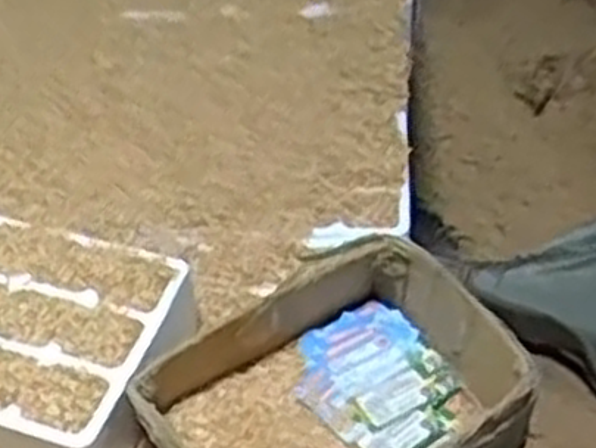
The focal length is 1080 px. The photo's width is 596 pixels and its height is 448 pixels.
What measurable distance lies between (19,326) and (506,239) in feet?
3.79

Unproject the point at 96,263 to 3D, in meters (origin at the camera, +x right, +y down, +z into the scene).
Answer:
(-0.155, 0.030, 0.823)

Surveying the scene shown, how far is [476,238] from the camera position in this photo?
180.2cm

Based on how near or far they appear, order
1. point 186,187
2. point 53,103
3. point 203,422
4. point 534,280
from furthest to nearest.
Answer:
point 534,280
point 53,103
point 186,187
point 203,422

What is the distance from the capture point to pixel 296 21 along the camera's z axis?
1.22 metres

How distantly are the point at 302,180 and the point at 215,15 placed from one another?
34.4 centimetres

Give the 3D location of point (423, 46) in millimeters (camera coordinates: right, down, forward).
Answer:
(207, -295, 1831)

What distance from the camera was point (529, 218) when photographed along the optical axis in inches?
71.10

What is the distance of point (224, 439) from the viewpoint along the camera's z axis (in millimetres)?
755

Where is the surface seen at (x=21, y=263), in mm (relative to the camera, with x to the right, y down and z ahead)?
(-214, 30, 821)

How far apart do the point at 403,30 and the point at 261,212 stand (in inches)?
12.52

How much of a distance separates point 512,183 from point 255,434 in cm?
113.5

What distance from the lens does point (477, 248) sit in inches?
71.33

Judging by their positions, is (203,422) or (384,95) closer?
(203,422)

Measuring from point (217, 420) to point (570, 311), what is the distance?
3.783 ft

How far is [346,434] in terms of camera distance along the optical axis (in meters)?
0.77

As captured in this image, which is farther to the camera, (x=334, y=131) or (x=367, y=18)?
(x=367, y=18)

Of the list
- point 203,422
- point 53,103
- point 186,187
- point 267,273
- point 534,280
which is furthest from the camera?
point 534,280

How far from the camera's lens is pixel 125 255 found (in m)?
0.83

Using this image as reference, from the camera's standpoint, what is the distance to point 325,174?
99.7cm

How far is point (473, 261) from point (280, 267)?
0.92 m

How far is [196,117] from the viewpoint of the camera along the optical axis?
1084 mm

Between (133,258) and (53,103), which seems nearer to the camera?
(133,258)
